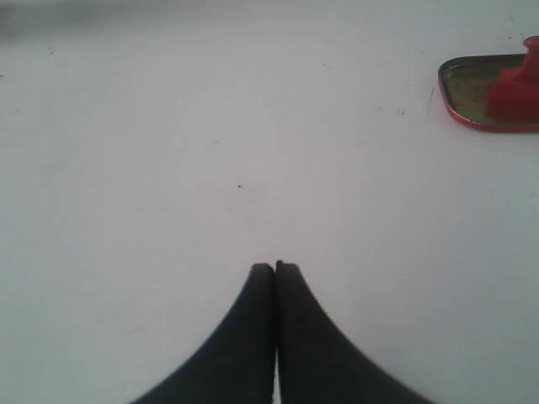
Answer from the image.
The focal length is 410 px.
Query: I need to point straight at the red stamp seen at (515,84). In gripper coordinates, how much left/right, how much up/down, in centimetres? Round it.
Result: Move 18 cm right and 3 cm up.
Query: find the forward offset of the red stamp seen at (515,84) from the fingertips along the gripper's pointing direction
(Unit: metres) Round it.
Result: 0.21 m or so.
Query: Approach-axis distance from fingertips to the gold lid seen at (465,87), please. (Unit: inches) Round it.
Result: 9 in from the fingertips.
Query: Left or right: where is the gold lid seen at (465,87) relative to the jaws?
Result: For the gold lid seen at (465,87), it's right.
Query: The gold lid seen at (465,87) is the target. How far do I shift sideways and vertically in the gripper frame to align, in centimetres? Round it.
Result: It's 15 cm right and 3 cm up in the gripper's frame.
